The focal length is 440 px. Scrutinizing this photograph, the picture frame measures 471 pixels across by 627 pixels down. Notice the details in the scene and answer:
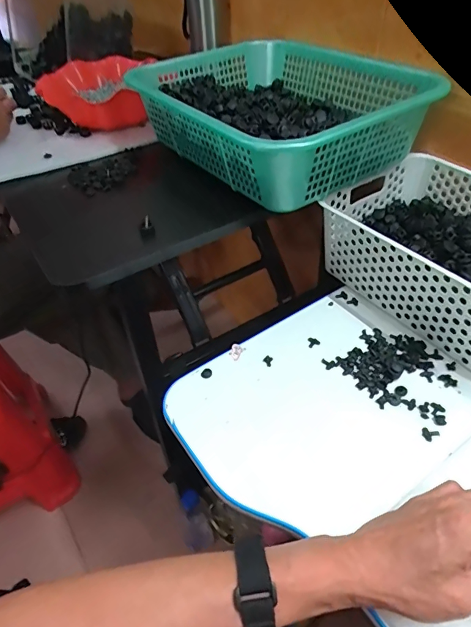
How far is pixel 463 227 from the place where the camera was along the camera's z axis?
55.3cm

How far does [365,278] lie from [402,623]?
360 millimetres

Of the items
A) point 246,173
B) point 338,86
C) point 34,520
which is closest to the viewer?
point 246,173

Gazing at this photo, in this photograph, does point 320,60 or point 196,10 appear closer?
point 320,60

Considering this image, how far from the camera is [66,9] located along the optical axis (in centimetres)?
77.5

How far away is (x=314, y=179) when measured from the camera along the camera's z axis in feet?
1.66

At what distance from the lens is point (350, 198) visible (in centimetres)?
59.7

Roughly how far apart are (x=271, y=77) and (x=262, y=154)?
0.39 meters

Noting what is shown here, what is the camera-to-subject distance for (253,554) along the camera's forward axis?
0.32 m

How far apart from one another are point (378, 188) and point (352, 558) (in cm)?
47.8

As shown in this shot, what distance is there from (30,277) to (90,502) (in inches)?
24.62

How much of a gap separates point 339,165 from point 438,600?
0.42 m

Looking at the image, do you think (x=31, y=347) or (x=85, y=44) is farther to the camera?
(x=31, y=347)

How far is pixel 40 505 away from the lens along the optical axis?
1.04 m

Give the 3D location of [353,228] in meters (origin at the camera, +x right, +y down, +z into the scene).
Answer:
(0.142, -0.103, 0.534)

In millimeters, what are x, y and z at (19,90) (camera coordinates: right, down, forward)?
(-455, -471, 939)

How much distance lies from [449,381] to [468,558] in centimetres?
22.1

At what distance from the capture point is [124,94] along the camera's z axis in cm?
68.7

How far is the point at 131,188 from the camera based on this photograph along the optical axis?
62.4 centimetres

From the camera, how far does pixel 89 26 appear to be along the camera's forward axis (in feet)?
2.82

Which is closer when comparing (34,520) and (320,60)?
(320,60)

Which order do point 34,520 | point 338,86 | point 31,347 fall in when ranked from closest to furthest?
point 338,86
point 34,520
point 31,347

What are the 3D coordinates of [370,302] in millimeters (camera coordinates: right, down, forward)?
(173, -14, 566)
